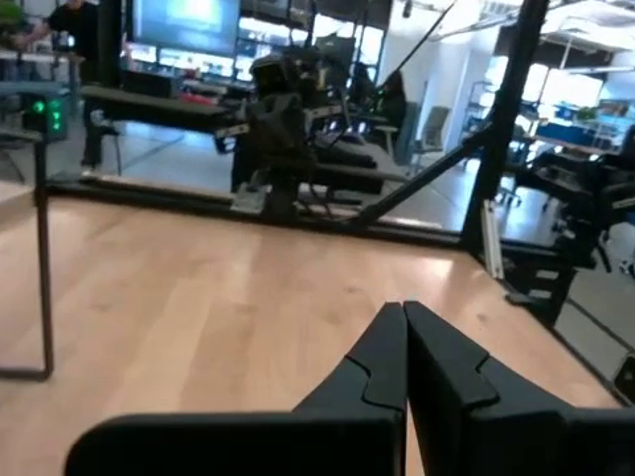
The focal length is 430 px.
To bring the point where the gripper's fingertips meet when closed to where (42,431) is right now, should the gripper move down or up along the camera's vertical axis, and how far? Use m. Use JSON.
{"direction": "down", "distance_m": 0.107}

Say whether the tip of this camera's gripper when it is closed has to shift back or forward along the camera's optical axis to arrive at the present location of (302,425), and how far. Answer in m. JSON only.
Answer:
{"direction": "back", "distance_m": 0.073}

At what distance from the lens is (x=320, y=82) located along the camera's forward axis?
0.594 metres

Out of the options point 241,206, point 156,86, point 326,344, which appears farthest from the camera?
point 156,86

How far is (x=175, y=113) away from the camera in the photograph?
3.420 ft

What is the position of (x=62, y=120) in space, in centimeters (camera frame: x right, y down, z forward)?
(-269.5, -124.6, 481.0)

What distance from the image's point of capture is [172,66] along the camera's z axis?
110.4 centimetres

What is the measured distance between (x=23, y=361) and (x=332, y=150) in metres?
0.828

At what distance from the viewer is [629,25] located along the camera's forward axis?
3.787 meters

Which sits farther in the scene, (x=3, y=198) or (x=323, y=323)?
(x=323, y=323)

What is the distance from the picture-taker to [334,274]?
60.7 centimetres

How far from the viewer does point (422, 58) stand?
4319mm

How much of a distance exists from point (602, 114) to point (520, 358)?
4715 mm

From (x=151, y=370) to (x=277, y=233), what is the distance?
38.6 cm

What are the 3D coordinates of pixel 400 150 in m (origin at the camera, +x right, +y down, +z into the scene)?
(0.913, -0.966, 4.654)

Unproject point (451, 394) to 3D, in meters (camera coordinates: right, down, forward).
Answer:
(0.020, 0.024, 0.063)

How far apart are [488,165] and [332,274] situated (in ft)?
1.205

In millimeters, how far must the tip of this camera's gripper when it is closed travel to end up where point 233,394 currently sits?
280

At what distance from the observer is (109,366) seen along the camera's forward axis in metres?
0.362

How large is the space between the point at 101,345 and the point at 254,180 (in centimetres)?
56.4

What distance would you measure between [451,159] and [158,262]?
1.654 feet

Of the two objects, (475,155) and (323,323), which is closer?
(323,323)

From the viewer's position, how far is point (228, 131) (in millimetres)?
581

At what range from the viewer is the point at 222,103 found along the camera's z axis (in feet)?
3.604

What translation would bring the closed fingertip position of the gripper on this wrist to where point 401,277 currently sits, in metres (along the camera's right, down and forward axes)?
(0.106, 0.038, 0.528)

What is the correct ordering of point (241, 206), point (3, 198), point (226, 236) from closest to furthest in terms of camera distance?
point (3, 198) → point (226, 236) → point (241, 206)

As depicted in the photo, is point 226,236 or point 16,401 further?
point 226,236
